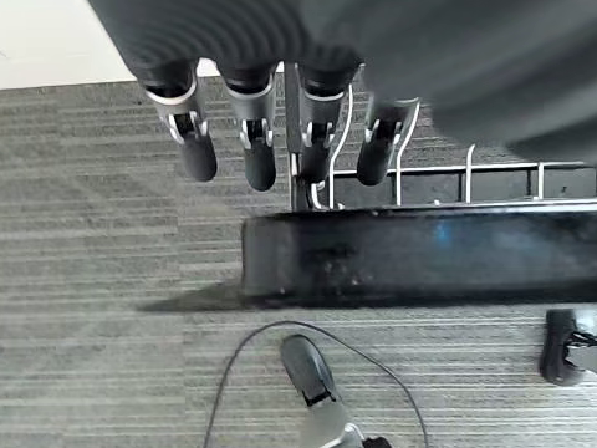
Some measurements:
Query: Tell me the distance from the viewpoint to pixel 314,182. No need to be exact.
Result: Approx. 17 centimeters
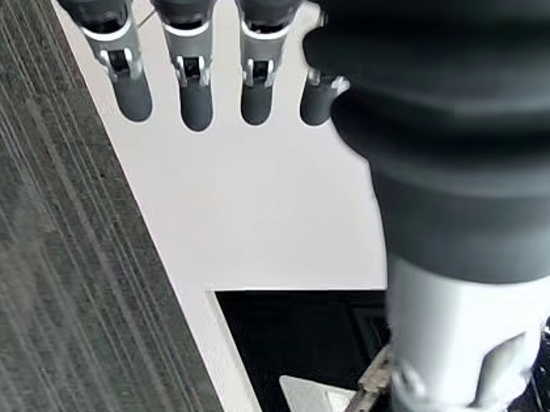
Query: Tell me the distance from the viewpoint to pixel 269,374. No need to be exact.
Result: Approx. 64 centimeters
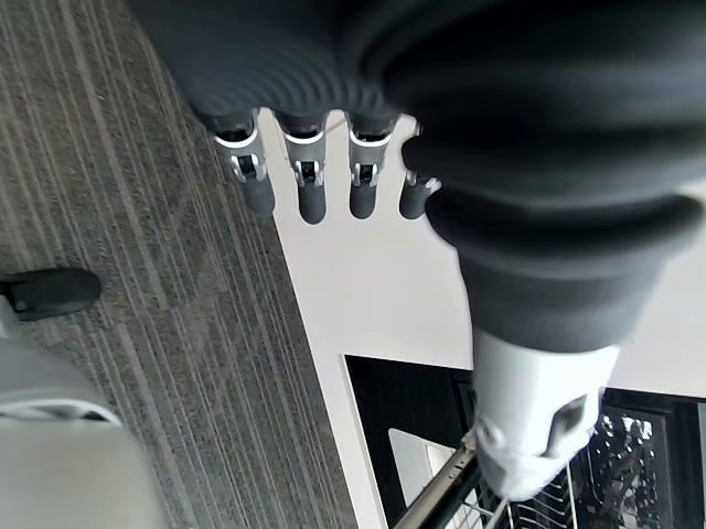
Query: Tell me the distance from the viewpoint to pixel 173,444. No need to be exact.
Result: Approx. 58 centimeters
